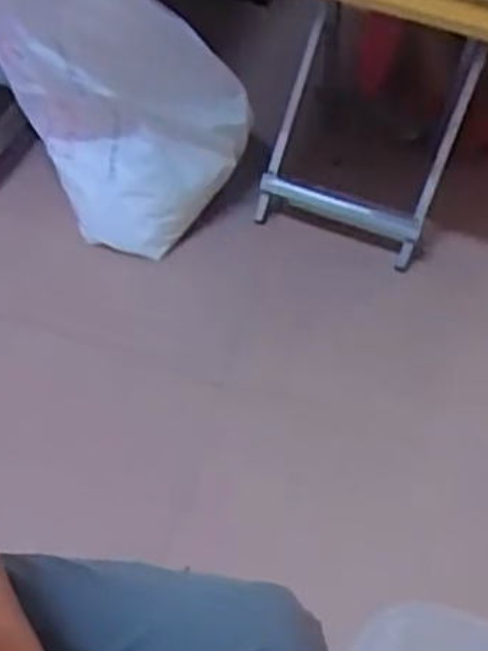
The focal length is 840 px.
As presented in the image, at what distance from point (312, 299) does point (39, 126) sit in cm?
58.9

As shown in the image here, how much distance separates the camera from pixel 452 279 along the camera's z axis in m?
1.603

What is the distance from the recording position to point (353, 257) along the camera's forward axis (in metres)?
1.542

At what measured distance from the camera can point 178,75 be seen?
1.322 metres

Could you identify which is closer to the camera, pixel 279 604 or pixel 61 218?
pixel 279 604

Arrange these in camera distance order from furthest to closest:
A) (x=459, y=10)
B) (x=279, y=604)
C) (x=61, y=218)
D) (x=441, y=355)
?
(x=441, y=355)
(x=61, y=218)
(x=459, y=10)
(x=279, y=604)

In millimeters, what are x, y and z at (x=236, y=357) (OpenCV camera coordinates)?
(-16, 62, 1633)

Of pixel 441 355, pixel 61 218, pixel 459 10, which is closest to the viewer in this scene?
pixel 459 10

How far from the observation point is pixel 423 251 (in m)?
1.521

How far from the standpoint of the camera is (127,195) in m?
1.363

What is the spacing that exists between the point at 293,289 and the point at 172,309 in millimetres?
237

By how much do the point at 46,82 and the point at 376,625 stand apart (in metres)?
0.869

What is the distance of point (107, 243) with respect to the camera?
143.2 cm

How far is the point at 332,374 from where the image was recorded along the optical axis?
5.341ft

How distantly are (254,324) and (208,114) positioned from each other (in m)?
0.463

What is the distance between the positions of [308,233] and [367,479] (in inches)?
17.86

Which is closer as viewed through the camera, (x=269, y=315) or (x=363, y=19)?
(x=363, y=19)

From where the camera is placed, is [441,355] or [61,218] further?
[441,355]

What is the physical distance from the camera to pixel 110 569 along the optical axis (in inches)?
21.77

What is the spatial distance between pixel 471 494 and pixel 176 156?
749 millimetres

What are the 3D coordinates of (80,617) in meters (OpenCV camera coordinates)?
(-0.107, 0.190, 0.536)

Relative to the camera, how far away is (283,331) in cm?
163.8

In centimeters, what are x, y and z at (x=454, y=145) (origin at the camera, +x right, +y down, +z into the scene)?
(39.5, -33.9, 163.2)
